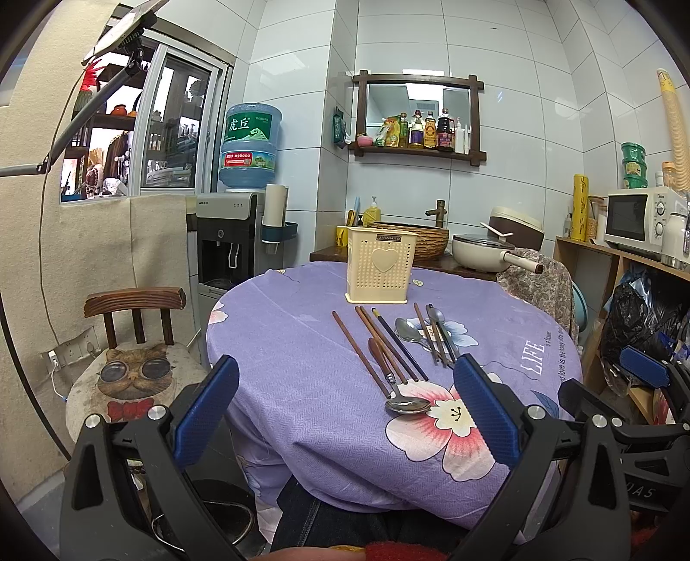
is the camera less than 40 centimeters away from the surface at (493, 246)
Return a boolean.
False
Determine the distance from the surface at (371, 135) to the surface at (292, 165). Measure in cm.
56.2 centimeters.
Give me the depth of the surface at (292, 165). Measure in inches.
45.7 inches.
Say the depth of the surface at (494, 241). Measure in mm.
983 millimeters.
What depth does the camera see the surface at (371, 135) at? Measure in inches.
55.1 inches.
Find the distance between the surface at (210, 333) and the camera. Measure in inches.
14.8 inches.
